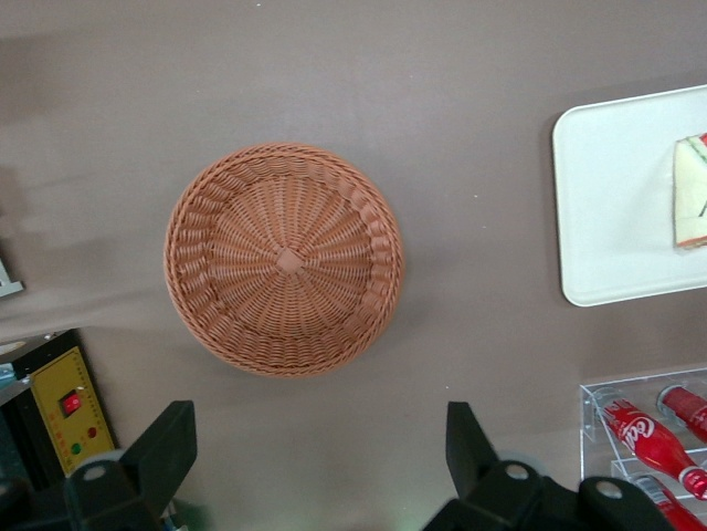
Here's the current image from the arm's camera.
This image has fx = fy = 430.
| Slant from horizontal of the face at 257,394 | 0 deg |
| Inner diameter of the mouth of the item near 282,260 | 274 mm |
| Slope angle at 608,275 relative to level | 0 deg |
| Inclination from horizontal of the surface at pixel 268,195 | 1 deg |
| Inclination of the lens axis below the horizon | 78 deg |
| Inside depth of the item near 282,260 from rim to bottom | 44 mm |
